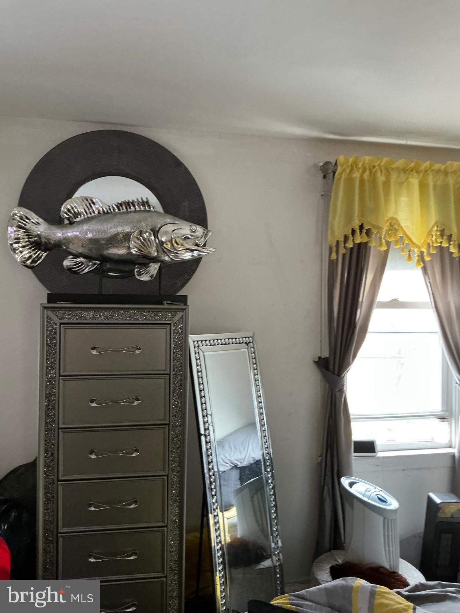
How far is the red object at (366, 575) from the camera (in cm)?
190.0
